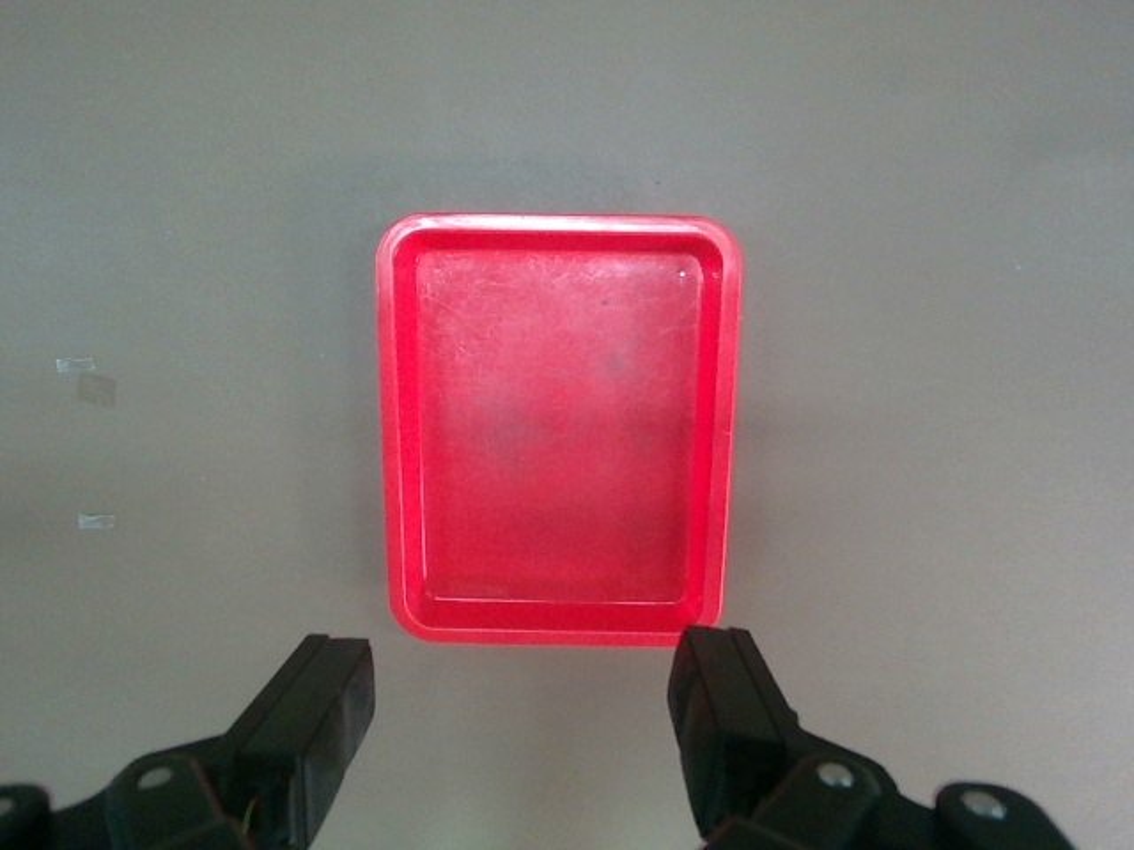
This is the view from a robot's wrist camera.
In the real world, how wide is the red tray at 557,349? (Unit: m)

Approx. 0.263 m

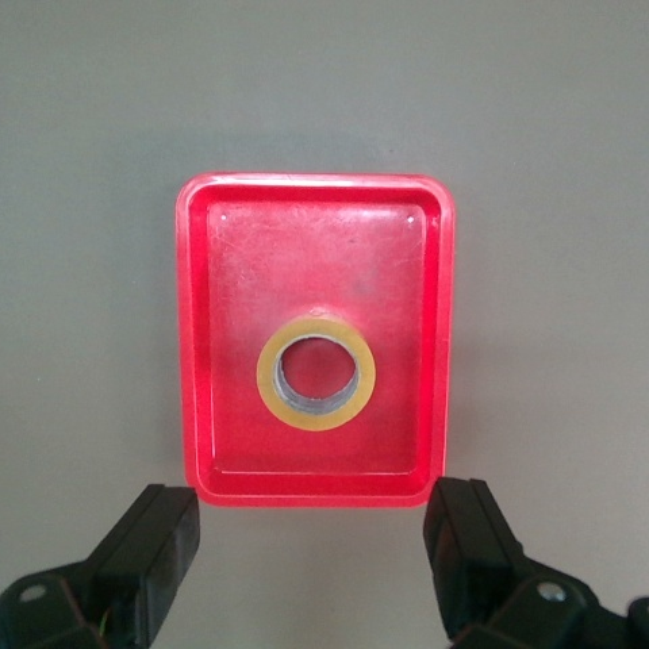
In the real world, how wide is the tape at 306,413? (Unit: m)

Approx. 0.111 m

